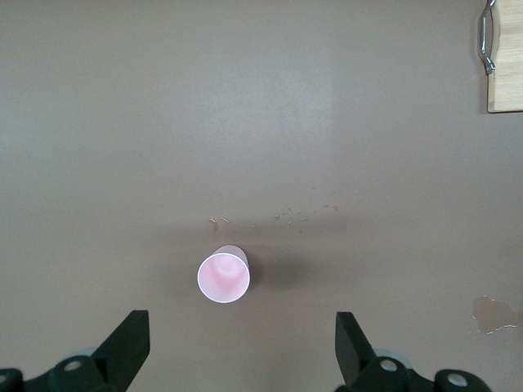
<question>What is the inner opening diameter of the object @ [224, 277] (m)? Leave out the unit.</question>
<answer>0.070</answer>
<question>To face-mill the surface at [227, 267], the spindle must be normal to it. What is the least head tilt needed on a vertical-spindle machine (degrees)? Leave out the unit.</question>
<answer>7</answer>
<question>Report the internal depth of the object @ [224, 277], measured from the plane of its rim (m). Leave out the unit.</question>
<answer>0.074</answer>
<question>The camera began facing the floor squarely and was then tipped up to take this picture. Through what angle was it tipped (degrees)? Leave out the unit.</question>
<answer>7</answer>
